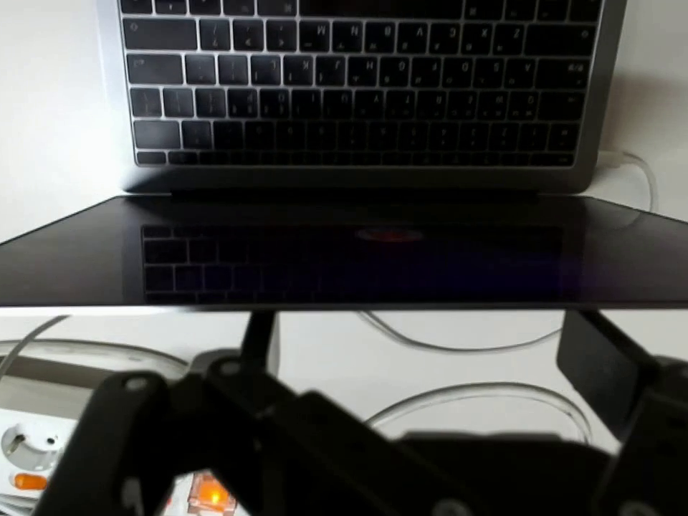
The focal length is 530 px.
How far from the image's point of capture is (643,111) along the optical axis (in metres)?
0.344

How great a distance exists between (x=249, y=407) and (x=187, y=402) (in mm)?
19

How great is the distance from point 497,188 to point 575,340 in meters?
0.204

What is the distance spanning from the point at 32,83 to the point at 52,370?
19.8cm

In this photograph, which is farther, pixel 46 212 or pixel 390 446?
pixel 46 212

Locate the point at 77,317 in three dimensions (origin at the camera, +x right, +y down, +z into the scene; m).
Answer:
(-0.186, 0.042, 0.361)

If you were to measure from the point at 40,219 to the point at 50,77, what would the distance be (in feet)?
0.296

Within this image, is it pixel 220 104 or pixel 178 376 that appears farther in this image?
pixel 178 376

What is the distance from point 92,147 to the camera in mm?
322

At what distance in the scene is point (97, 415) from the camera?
96mm

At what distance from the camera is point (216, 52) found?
30.4 cm

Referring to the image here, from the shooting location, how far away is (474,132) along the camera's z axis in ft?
1.087

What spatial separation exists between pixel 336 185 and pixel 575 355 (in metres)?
0.209

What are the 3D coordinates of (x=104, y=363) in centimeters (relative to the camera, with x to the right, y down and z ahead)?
(-17.4, 7.7, 37.5)

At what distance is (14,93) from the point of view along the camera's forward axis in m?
0.307

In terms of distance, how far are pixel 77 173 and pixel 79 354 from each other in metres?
0.132

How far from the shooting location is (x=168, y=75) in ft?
1.003

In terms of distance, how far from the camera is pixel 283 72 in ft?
1.019

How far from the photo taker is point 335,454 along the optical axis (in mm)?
83

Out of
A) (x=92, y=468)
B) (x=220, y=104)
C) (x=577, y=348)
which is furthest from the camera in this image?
(x=220, y=104)

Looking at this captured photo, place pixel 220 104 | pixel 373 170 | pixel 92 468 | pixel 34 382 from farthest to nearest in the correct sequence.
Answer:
1. pixel 34 382
2. pixel 373 170
3. pixel 220 104
4. pixel 92 468

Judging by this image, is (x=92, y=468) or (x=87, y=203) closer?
(x=92, y=468)

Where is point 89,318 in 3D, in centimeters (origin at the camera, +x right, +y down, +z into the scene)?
(-17.9, 4.2, 36.2)
